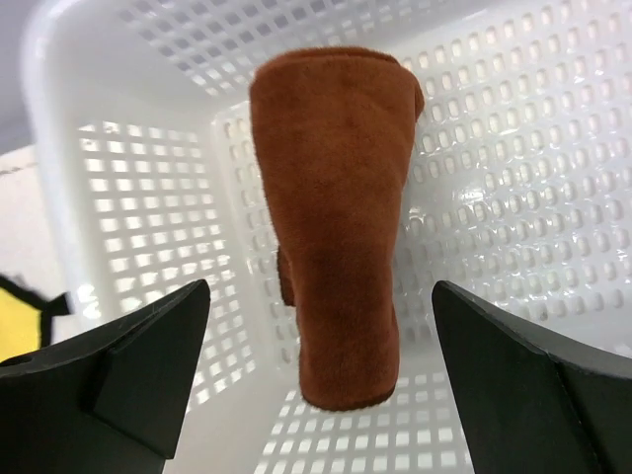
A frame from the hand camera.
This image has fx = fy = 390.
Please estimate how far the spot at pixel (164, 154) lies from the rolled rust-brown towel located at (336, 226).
12.2 cm.
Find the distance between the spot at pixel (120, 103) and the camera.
20.6 cm.
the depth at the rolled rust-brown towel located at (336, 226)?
17.9 cm.
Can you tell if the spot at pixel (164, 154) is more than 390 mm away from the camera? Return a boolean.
False
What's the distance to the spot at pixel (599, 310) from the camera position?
21.7 cm.
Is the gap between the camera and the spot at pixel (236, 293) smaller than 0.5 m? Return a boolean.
True
